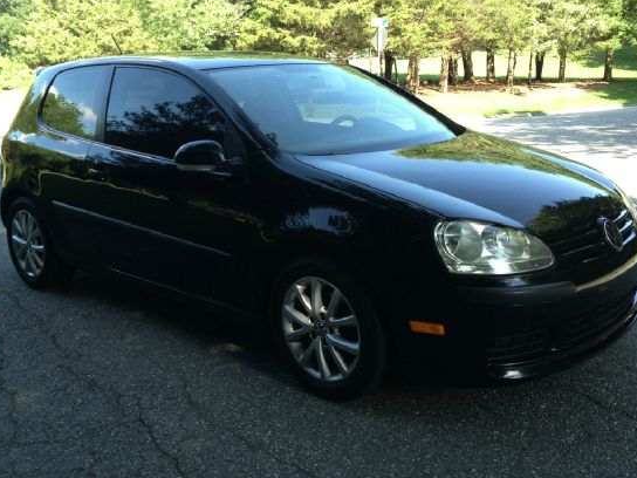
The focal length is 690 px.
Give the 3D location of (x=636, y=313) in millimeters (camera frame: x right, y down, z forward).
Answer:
(1616, 378, 3505)

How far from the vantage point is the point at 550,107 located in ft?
97.3

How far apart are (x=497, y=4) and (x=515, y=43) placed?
281cm

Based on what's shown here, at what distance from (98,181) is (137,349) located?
1114 mm

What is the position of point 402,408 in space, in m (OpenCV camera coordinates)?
(0.40, 0.80, 3.30)

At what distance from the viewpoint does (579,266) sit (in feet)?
9.84

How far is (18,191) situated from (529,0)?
3896 cm

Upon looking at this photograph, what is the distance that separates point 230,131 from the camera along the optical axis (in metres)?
3.69

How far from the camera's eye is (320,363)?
3.40 meters

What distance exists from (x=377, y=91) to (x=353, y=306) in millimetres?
1971

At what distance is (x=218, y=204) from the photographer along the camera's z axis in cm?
366

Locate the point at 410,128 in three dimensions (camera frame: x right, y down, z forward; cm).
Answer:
(57, -68, 426)

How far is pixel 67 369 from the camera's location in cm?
385

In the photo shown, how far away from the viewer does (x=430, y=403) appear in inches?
132

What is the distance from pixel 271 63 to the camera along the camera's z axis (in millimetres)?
4377

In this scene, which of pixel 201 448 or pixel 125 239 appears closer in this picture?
pixel 201 448

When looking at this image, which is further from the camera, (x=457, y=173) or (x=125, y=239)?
(x=125, y=239)

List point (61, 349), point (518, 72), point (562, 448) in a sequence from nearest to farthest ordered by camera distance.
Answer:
1. point (562, 448)
2. point (61, 349)
3. point (518, 72)

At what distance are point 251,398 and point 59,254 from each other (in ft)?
7.35

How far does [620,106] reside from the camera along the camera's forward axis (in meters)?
29.6

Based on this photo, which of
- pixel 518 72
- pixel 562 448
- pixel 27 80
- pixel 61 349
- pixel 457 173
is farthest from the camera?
pixel 518 72

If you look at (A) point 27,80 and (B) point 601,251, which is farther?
(A) point 27,80

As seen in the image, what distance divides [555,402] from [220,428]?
158 centimetres
